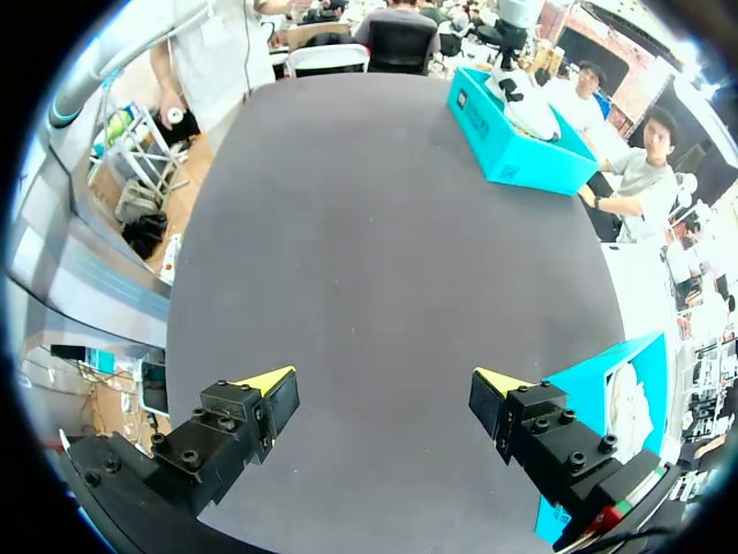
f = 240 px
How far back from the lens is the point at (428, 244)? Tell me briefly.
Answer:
It's about 39.2 centimetres away.
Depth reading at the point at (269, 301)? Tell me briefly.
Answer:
Somewhere near 33.7 centimetres.
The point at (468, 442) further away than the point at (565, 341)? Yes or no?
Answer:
no
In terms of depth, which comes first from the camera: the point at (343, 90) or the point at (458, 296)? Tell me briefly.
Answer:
The point at (458, 296) sits closer.
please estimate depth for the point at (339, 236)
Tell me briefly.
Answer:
I'd estimate 38.4 centimetres.
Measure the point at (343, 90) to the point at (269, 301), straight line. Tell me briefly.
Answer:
I'd say 66.7 centimetres.
